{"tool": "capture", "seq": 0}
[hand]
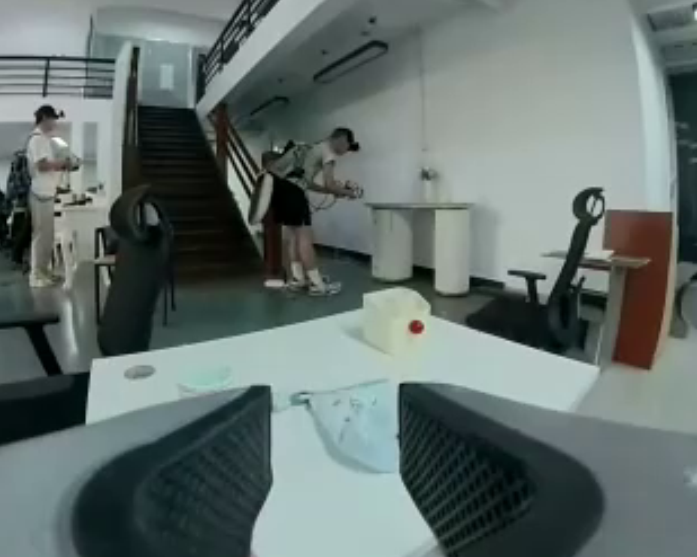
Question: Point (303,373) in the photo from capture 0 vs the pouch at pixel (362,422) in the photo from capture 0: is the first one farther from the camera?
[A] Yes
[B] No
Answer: A

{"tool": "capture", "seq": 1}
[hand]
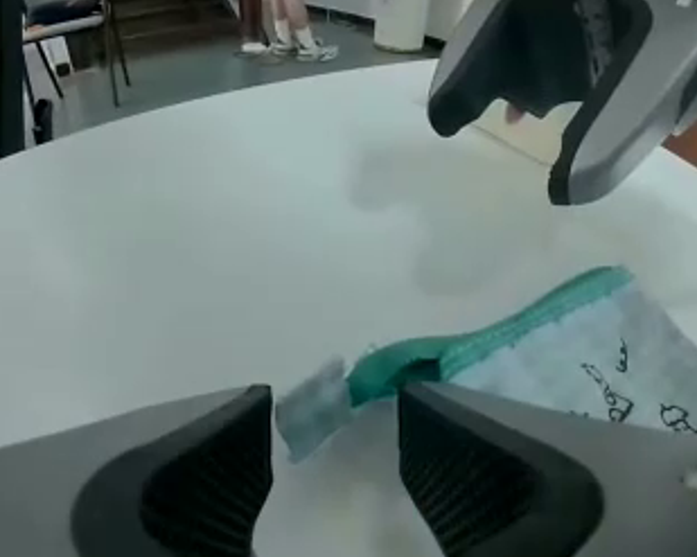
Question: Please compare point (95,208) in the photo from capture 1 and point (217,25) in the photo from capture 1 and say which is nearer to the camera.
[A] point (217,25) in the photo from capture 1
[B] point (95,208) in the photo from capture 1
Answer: B

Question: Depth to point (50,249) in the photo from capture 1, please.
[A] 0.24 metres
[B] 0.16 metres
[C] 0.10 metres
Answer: B

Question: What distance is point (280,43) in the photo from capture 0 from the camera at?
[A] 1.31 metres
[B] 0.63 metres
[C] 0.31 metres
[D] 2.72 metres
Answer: D

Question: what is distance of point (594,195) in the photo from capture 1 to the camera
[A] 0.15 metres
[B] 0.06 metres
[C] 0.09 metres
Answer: C

